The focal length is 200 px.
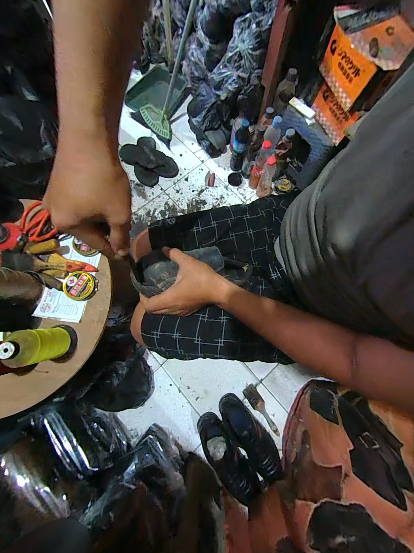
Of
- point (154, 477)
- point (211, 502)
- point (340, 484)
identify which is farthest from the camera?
point (211, 502)

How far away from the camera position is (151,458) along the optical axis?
1.877 ft

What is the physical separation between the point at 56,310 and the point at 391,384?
0.64m

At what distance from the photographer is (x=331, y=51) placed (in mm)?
602

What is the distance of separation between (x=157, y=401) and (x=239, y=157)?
3.587ft

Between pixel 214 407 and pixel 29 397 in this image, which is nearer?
pixel 29 397

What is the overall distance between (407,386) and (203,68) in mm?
1354

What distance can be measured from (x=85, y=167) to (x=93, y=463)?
2.505 ft

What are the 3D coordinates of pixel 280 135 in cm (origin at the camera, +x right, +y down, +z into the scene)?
(30.1, -57.8, 81.7)

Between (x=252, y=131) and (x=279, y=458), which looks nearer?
(x=279, y=458)

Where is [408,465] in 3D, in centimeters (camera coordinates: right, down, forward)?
(37.6, 35.3, 37.3)

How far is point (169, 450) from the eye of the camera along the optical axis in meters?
0.65

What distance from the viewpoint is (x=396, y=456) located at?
0.40 metres

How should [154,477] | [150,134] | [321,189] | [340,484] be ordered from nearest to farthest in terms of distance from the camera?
1. [321,189]
2. [340,484]
3. [154,477]
4. [150,134]

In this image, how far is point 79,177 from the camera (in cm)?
17.7

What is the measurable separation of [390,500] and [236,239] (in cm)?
58.8

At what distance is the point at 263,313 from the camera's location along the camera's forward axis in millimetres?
310

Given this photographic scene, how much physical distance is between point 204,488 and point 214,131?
4.600 ft

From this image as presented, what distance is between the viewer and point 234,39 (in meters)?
0.75

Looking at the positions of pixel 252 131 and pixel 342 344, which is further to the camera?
pixel 252 131

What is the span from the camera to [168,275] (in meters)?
0.32

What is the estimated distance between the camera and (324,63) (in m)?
0.63

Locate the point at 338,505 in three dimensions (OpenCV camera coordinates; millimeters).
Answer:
(298, 518, 452)
